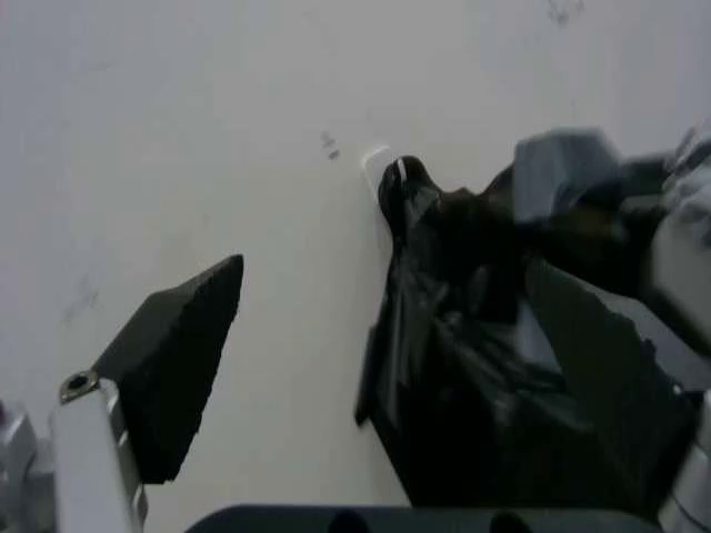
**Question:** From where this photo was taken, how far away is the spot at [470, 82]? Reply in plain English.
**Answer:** The distance from the camera to the spot at [470, 82] is 21.2in.

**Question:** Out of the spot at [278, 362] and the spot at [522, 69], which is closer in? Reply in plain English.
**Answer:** Between the spot at [278, 362] and the spot at [522, 69], the one closer to the camera is the spot at [278, 362].

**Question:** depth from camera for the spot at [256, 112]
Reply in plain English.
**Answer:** The image puts the spot at [256, 112] at a depth of 16.3in.

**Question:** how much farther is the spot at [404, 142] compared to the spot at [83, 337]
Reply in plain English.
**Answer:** The additional distance from the camera to the spot at [404, 142], beyond the spot at [83, 337], is 6.2in.

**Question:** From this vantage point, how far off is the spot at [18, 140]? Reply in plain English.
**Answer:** From the viewpoint of this photo, the spot at [18, 140] is 12.8in away.

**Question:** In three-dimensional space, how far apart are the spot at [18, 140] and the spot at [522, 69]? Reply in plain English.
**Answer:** A string stretched from the spot at [18, 140] to the spot at [522, 69] would measure 25.7in.

